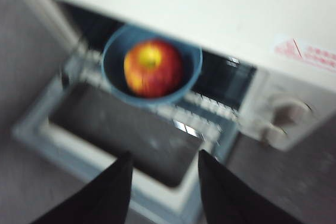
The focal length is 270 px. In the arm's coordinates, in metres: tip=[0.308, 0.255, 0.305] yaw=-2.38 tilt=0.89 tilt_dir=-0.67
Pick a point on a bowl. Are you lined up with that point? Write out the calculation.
Bowl: pixel (112, 66)
Where the gripper would land, going straight down: (194, 216)
Offset right in the picture ~ -0.086 m
Offset up in the picture ~ 0.156 m
Picture right, in the arm's axes = (cos(yaw), sin(yaw)) = (cos(-2.38), sin(-2.38)) = (-0.724, -0.690)
Picture up, in the arm's axes = (-sin(yaw), cos(yaw)) = (0.690, -0.724)
Move = offset right * picture right + offset up * picture up = -0.086 * (-0.724, -0.690) + 0.156 * (0.690, -0.724) = (0.170, -0.054) m
New position = tip + move = (0.308, 0.255) + (0.170, -0.054) = (0.478, 0.201) m
Distance to move = sqrt(0.170**2 + (-0.054)**2) = 0.178 m
Lined up (within 0.02 m)? 0.178 >= 0.02, so no
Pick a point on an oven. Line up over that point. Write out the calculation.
Oven: pixel (207, 0)
Where the gripper would land, going straight down: (194, 216)
Offset right in the picture ~ 0.029 m
Offset up in the picture ~ 0.166 m
Picture right, in the arm's axes = (cos(yaw), sin(yaw)) = (cos(-2.38), sin(-2.38)) = (-0.724, -0.690)
Picture up, in the arm's axes = (-sin(yaw), cos(yaw)) = (0.690, -0.724)
Move = offset right * picture right + offset up * picture up = 0.029 * (-0.724, -0.690) + 0.166 * (0.690, -0.724) = (0.094, -0.140) m
New position = tip + move = (0.308, 0.255) + (0.094, -0.140) = (0.402, 0.115) m
Distance to move = sqrt(0.094**2 + (-0.140)**2) = 0.169 m
Lined up already (within 0.02 m)? 0.169 >= 0.02, so no
